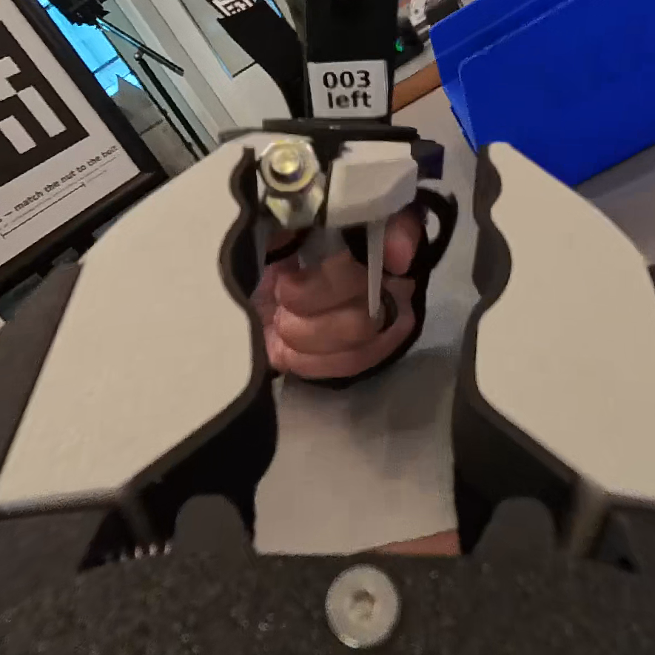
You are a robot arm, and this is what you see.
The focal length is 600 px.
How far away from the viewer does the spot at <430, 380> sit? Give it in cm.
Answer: 29.0
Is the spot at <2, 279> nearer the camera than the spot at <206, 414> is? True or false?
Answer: false
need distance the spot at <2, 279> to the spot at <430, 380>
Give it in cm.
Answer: 50.2
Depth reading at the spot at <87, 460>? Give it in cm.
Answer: 7.1
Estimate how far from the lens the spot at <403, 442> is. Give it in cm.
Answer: 27.0
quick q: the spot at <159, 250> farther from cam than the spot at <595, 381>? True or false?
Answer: true
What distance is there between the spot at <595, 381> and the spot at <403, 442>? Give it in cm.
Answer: 19.9
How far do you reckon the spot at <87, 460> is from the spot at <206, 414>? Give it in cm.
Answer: 1.3
